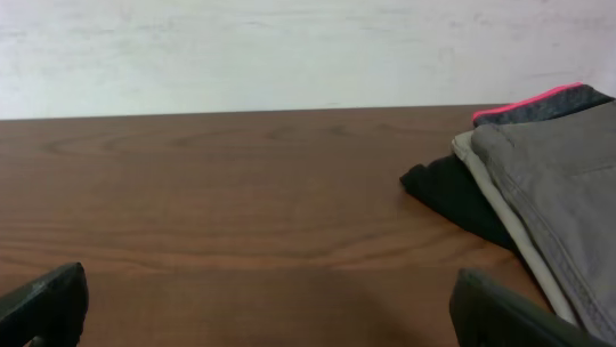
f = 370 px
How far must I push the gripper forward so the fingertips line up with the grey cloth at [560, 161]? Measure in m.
0.29
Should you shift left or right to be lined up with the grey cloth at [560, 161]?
right
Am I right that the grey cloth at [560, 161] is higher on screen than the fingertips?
yes
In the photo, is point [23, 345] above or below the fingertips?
below
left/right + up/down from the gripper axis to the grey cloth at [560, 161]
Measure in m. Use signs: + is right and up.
0.31, -0.09
